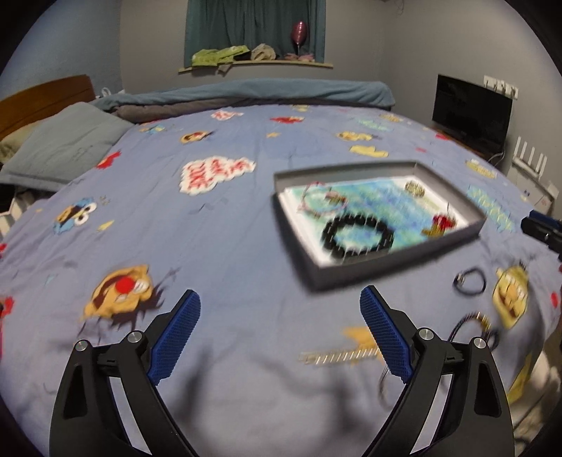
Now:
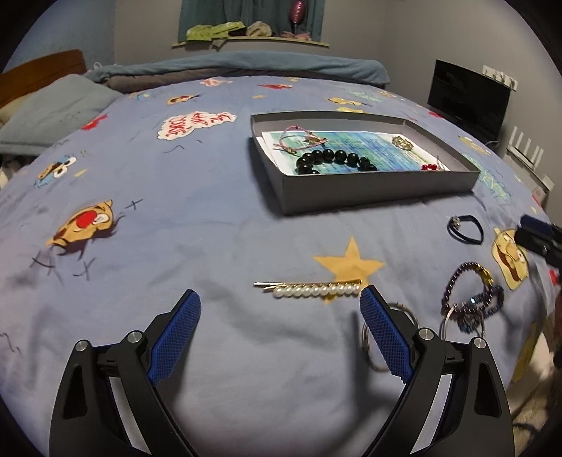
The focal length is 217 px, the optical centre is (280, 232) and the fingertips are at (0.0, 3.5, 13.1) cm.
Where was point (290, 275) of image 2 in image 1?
[325, 346]
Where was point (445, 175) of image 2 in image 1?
[454, 234]
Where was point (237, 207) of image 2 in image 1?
[273, 282]
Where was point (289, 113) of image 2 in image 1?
[309, 170]
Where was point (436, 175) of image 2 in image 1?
[445, 238]
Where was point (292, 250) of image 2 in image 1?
[325, 325]
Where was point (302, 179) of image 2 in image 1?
[332, 268]
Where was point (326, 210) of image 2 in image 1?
[352, 282]
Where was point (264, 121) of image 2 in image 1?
[286, 179]
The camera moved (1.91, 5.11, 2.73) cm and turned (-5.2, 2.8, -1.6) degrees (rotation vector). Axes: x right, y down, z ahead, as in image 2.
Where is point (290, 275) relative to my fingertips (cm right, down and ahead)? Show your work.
Match in image 1: (325, 346)
Lens distortion: too large to triangulate
Depth by eye ≈ 13.3 cm
Right of the camera = (x − centre x) × depth / focal length = (290 − 280) × 13.3 / 217 = 0.6 cm
Down from the camera = (y − centre y) × depth / focal length = (275 − 232) × 13.3 / 217 = 2.6 cm
From the fingertips = (right, down, depth) − fingertips = (0.6, 2.6, 13.3) − (0.0, 3.5, 13.1) = (0.6, -0.9, 0.2) cm
Between the fingers? yes
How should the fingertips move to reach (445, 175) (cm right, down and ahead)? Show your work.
Match in image 1: (454, 234)
Lens distortion: too large to triangulate
Depth by eye ≈ 18.0 cm
Right of the camera ≈ 18.1 cm
Down from the camera ≈ -6.2 cm
From the fingertips = (right, down, depth) − fingertips = (18.1, -6.2, 18.0) − (0.0, 3.5, 13.1) = (18.1, -9.7, 4.9) cm
Between the fingers? no
